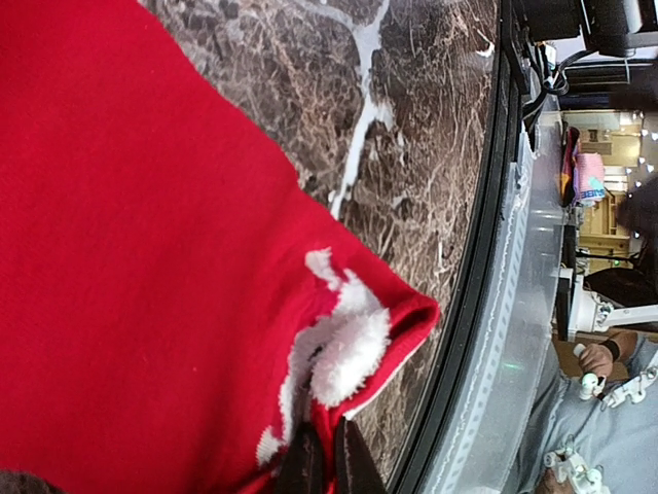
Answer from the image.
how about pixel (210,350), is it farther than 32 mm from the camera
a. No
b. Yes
b
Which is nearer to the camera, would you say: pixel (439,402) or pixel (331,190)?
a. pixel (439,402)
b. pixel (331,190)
b
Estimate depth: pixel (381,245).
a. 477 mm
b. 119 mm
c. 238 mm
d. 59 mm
b
